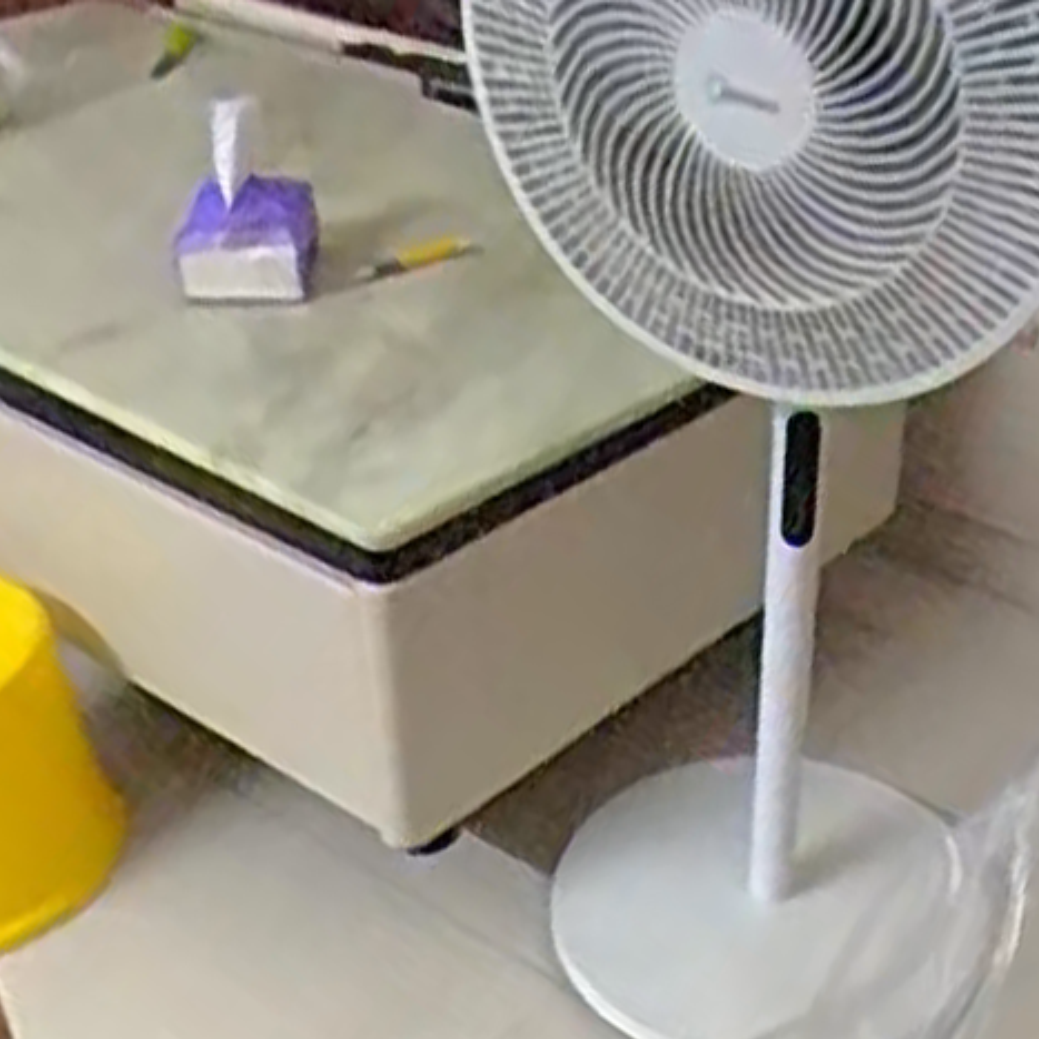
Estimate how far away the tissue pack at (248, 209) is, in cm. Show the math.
Endpoints: (242, 94), (242, 304)
Physical size ≈ 17.1 cm
Size in the image = 304 − 94 = 210 px
Focal length ≈ 1690 px
Distance = focal length × physical size / size in the image = 1690 × 17.1 / 210 = 137.6 cm
